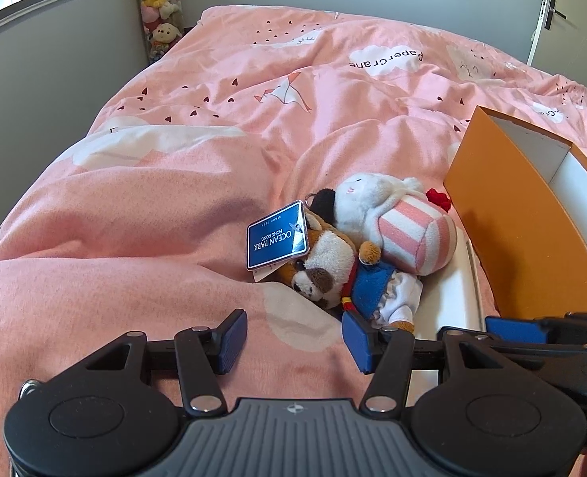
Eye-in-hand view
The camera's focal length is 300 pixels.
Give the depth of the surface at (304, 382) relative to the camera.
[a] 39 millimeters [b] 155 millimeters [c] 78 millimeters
[b]
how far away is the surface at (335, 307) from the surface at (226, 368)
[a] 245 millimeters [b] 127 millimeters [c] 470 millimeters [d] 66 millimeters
[b]
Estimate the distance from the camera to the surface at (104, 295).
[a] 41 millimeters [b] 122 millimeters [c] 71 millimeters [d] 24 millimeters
[b]
